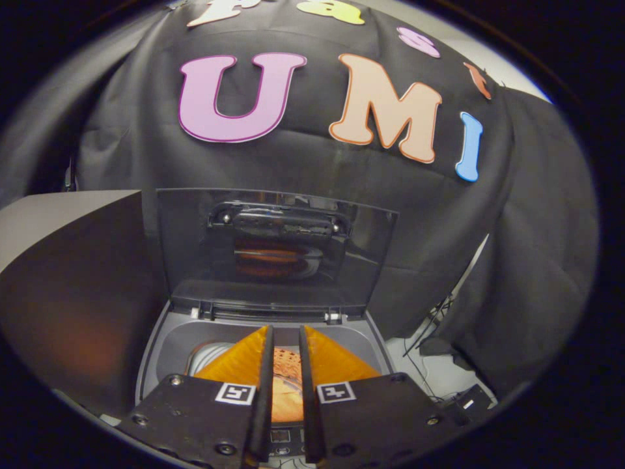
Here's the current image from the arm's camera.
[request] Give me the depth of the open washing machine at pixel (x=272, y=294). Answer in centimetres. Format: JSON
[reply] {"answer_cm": 33.2}
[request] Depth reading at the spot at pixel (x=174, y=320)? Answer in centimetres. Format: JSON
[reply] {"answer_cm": 26.6}
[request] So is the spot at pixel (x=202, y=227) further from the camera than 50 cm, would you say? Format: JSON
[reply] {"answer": false}
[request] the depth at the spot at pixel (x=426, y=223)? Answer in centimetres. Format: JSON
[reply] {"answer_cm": 60.6}
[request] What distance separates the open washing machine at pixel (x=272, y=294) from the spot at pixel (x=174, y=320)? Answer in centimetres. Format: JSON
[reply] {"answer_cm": 17.7}
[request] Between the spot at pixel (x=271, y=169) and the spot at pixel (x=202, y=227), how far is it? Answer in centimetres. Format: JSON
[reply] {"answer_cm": 26.5}
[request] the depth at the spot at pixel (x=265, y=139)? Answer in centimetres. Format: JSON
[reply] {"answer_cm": 42.9}
